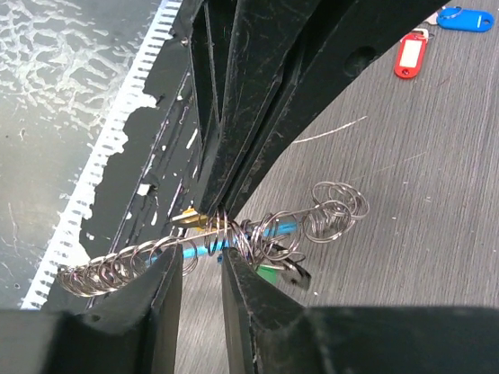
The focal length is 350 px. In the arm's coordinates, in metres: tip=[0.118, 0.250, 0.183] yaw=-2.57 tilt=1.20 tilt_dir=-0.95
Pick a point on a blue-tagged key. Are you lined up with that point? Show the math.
Blue-tagged key: at (463, 19)
Where the gripper would land if it went straight down: (202, 255)
Offset right in the picture: about 0.234 m
Offset up in the picture: about 0.255 m
Picture right, in the arm's axes = (cos(yaw), sin(yaw)) = (cos(-2.57), sin(-2.57)) = (-0.841, -0.541)
Picture up, in the arm's axes = (-sin(yaw), cos(yaw)) = (0.541, -0.841)
Move = offset right * picture right + offset up * picture up = 0.234 * (-0.841, -0.541) + 0.255 * (0.541, -0.841) = (-0.059, -0.341) m
Goal = tip + move = (0.118, 0.250) + (-0.059, -0.341) = (0.059, -0.091) m
Length of the move = sqrt((-0.059)^2 + (-0.341)^2) = 0.346 m
Lined up (within 0.02 m)? 0.346 >= 0.02, so no
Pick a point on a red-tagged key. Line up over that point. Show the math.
Red-tagged key: at (409, 55)
Where the gripper would land if it went straight down: (202, 255)
Offset right in the picture: about 0.180 m
Offset up in the picture: about 0.221 m
Picture right, in the arm's axes = (cos(yaw), sin(yaw)) = (cos(-2.57), sin(-2.57)) = (-0.841, -0.541)
Picture up, in the arm's axes = (-sin(yaw), cos(yaw)) = (0.541, -0.841)
Move = offset right * picture right + offset up * picture up = 0.180 * (-0.841, -0.541) + 0.221 * (0.541, -0.841) = (-0.032, -0.283) m
Goal = tip + move = (0.118, 0.250) + (-0.032, -0.283) = (0.086, -0.033) m
Length of the move = sqrt((-0.032)^2 + (-0.283)^2) = 0.285 m
Lined up before the move (within 0.02 m)? 0.285 >= 0.02, so no
